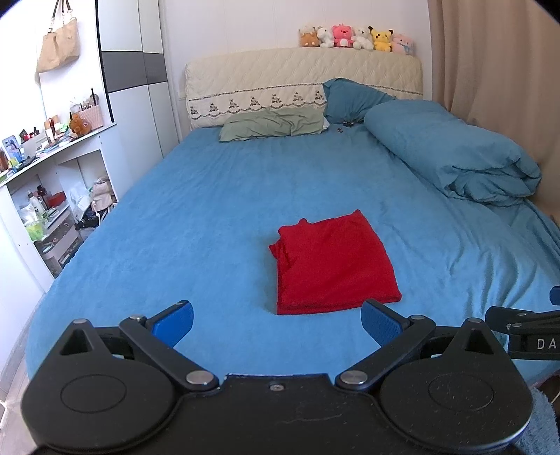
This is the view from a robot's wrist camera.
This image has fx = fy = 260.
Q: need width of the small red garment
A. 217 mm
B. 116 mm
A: A. 217 mm
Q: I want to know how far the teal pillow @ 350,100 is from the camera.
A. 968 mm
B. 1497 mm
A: B. 1497 mm
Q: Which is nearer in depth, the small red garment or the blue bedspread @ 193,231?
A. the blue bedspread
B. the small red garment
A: B. the small red garment
